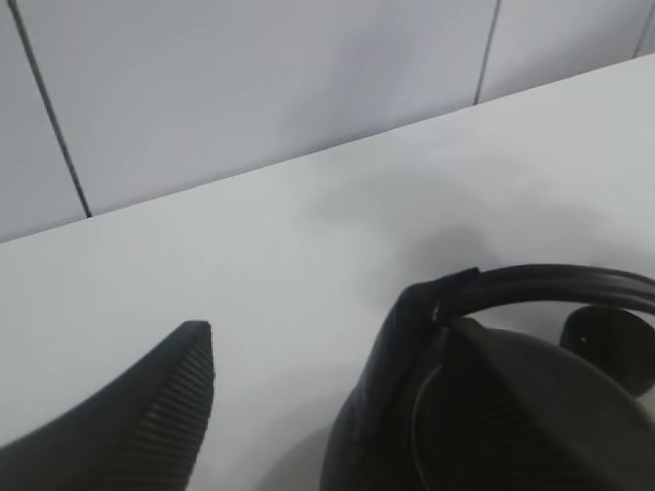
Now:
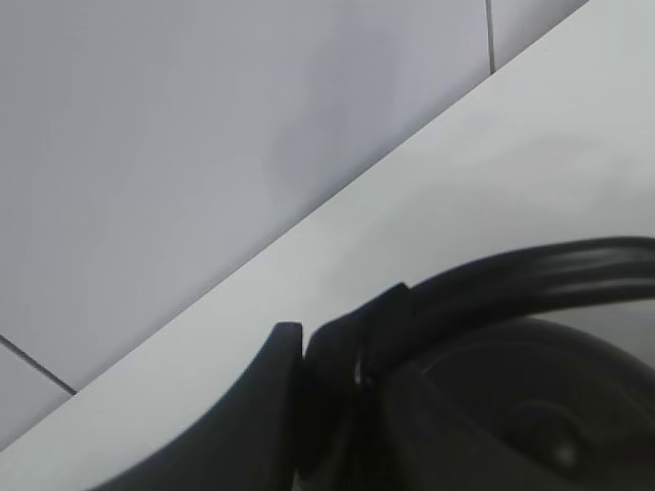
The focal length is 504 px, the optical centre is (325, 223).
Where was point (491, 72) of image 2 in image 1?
[474, 103]
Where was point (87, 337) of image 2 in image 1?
[116, 174]
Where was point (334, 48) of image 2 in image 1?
[368, 33]
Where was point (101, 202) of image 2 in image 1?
[170, 73]
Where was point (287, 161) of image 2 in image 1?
[305, 104]
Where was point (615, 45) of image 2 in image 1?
[569, 112]
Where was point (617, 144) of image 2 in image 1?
[543, 171]
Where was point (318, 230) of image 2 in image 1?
[310, 165]
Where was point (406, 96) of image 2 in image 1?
[407, 94]
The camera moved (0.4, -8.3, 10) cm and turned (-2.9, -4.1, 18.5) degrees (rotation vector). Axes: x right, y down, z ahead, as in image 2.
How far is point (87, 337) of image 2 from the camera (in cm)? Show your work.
Same point in image 1: (116, 174)
Lens distortion: small
Corrected for the turn = (116, 174) rotated by (2.9, 4.1, -18.5) degrees = (147, 212)
Disparity in y = 212 − 337 = -125 px
Pixels from centre = 212 − 223 = -11 px
Depth = (focal length × move down − pixels from centre × move ahead) ÷ disparity = (504 × (-8.3) − (-11) × 10) ÷ (-125) = (-4183.2 − (-110)) ÷ (-125) = -4073.2 ÷ (-125) = 32.6 cm
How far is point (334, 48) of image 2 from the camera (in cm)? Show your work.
Same point in image 1: (368, 33)
Lens distortion: small
Corrected for the turn = (368, 33) rotated by (2.9, 4.1, -18.5) degrees = (337, -7)
Disparity in y = -7 − 48 = -55 px
Pixels from centre = -7 − 223 = -230 px
Depth = (focal length × move down − pixels from centre × move ahead) ÷ disparity = (504 × (-8.3) − (-230) × 10) ÷ (-55) = (-4183.2 − (-2300)) ÷ (-55) = -1883.2 ÷ (-55) = 34.2 cm
